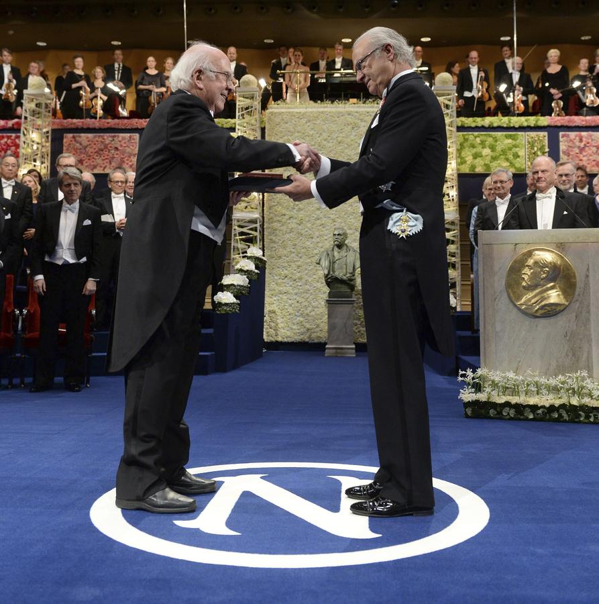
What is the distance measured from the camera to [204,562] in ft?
6.04

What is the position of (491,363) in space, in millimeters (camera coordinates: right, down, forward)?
(1285, 411, 4660)

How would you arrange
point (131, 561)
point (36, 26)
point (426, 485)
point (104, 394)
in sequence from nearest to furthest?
point (131, 561) < point (426, 485) < point (104, 394) < point (36, 26)

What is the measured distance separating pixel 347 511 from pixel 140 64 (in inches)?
712

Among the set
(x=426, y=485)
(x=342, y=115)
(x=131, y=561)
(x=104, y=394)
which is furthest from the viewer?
(x=342, y=115)

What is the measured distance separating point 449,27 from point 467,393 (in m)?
14.2

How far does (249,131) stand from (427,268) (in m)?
9.83

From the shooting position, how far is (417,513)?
230cm

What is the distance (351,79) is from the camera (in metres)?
12.4

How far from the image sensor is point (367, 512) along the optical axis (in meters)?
2.28

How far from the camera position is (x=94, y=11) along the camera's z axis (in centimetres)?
1616

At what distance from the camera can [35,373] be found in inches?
225

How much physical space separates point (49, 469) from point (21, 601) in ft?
4.66

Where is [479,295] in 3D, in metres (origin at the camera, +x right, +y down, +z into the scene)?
(1.22, -0.04, 4.72)

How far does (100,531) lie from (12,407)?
3018mm

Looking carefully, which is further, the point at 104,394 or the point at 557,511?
the point at 104,394

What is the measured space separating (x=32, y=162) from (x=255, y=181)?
1047 cm

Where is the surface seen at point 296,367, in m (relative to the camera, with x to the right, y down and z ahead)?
(-0.03, 0.78, 8.25)

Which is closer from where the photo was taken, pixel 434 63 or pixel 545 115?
pixel 545 115

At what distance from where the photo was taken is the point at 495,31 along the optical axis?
658 inches

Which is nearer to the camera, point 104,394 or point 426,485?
point 426,485

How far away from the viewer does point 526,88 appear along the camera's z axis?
13383mm

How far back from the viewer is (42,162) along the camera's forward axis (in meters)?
12.1
